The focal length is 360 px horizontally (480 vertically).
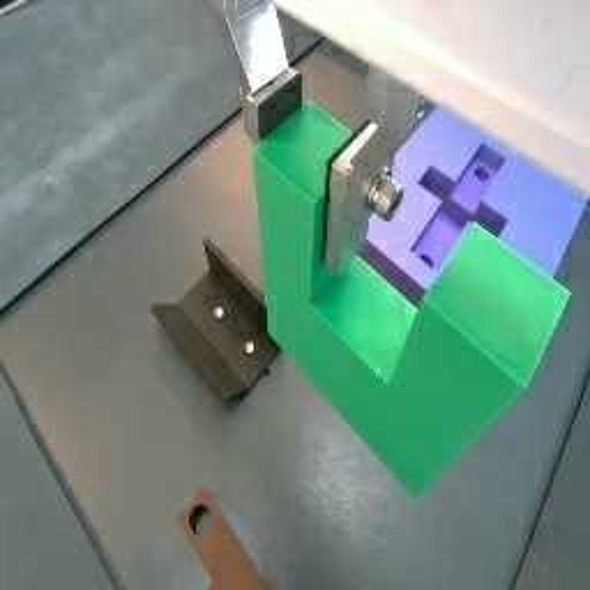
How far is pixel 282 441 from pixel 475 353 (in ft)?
0.984

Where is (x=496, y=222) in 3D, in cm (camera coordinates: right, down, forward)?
(25.3, -6.6, 43.4)

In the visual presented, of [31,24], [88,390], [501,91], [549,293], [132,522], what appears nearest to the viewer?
[501,91]

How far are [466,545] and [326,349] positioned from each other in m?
0.279

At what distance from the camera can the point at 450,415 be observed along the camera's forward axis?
117 millimetres

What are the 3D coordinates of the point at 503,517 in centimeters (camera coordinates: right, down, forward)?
(20.8, 16.1, 34.3)

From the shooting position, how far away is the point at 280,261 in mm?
151

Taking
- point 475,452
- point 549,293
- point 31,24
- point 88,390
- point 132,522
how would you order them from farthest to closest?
point 31,24 → point 88,390 → point 475,452 → point 132,522 → point 549,293

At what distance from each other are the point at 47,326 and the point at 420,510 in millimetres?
442

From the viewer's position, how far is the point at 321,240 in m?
0.132

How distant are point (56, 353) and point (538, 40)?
474mm

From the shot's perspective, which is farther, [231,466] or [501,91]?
[231,466]

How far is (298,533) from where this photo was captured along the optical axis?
0.337 m

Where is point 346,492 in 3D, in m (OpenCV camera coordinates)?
(0.057, 0.146, 0.352)

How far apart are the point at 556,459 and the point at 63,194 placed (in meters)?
0.613

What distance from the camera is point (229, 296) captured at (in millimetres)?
435

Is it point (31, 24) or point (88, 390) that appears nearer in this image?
point (88, 390)

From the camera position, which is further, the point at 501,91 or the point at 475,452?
the point at 475,452

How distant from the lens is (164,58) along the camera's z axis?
1.695 feet

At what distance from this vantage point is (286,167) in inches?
4.88

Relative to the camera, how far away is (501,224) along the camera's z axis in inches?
16.95

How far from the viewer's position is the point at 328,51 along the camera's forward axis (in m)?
0.653
